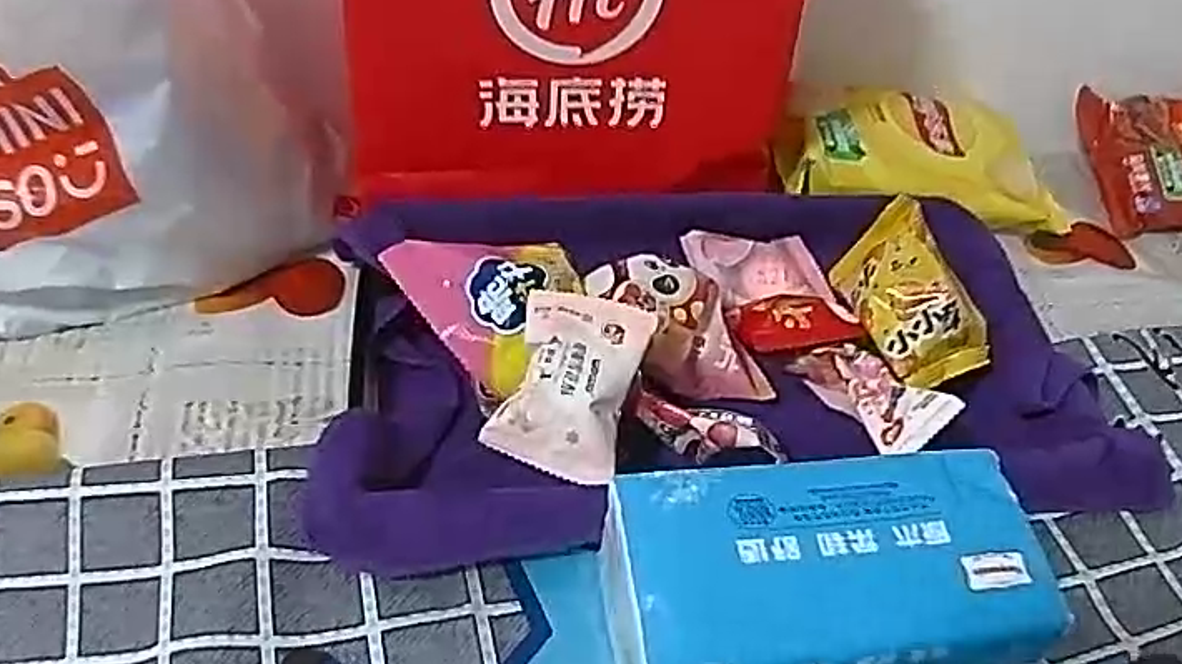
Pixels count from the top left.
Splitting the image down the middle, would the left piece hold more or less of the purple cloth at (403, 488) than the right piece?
more
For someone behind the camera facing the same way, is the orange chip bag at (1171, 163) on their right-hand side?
yes
